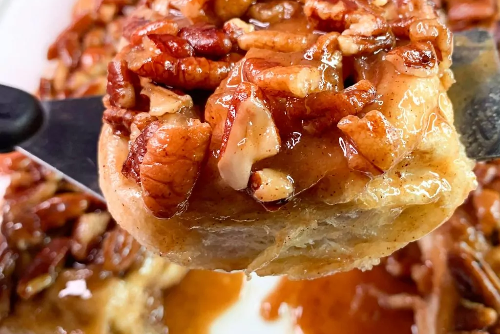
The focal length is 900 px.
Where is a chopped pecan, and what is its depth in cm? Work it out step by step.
Position in the image: (246, 136)
Opposite edges: (237, 190), (255, 86)
Size in pixels = √((255 − 237)² + (190 − 86)²) = 106 px
True size ≈ 2.0 cm
Distance = focal length × true size / size in pixels = 900 × 2.0 / 106 = 17.0 cm
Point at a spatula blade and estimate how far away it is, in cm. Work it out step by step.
Position in the image: (482, 99)
Opposite edges: (469, 30), (493, 158)
Size in pixels = √((493 − 469)² + (158 − 30)²) = 130 px
True size ≈ 3.2 cm
Distance = focal length × true size / size in pixels = 900 × 3.2 / 130 = 22.2 cm
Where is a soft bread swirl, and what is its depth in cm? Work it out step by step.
Position in the image: (283, 119)
Opposite edges: (99, 147), (443, 94)
Size in pixels = √((443 − 99)² + (147 − 94)²) = 348 px
True size ≈ 7.0 cm
Distance = focal length × true size / size in pixels = 900 × 7.0 / 348 = 18.1 cm
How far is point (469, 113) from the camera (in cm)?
21.7
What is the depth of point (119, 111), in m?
0.187
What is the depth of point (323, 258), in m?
0.193
